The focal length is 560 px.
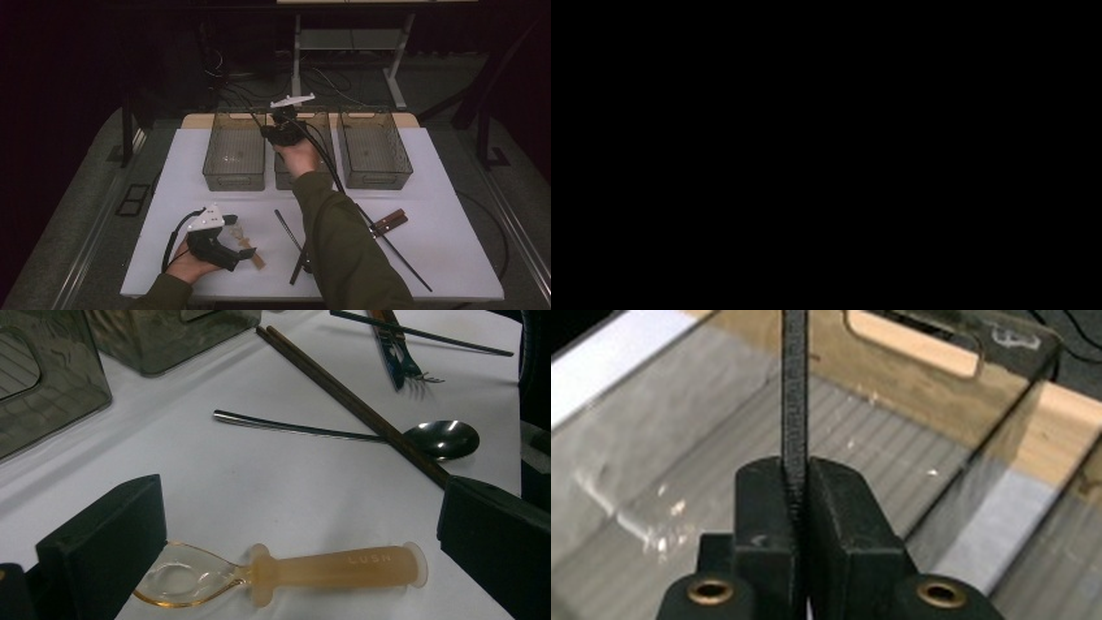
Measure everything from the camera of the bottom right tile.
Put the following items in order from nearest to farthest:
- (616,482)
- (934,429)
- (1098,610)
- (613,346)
1. (1098,610)
2. (616,482)
3. (934,429)
4. (613,346)

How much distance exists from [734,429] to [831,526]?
26.2cm

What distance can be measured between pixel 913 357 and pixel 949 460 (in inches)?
2.39

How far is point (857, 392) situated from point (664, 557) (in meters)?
0.155

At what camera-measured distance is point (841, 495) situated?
0.288ft

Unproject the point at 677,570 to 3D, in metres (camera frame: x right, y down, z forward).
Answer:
(-0.075, 0.053, 0.272)

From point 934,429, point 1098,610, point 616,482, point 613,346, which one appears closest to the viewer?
point 1098,610

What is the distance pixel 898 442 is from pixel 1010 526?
2.92 inches

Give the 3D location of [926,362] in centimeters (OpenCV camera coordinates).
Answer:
(5.4, -5.7, 32.1)

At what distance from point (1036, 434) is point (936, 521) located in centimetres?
13.6

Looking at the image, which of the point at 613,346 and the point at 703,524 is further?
the point at 613,346

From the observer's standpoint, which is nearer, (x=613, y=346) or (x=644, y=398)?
(x=644, y=398)

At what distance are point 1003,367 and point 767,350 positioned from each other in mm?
137

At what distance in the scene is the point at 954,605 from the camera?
0.069 metres

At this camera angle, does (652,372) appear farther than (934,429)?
No

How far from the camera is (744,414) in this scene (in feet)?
1.121

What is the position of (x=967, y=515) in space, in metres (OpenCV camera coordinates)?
(0.065, 0.024, 0.279)

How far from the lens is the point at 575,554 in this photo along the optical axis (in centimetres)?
27.7

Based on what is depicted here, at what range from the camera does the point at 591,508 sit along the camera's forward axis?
0.275 m

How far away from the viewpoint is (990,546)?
28.3cm

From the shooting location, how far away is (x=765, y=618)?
0.073 m

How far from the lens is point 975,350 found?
0.967 ft

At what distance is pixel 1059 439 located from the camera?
32.7 centimetres
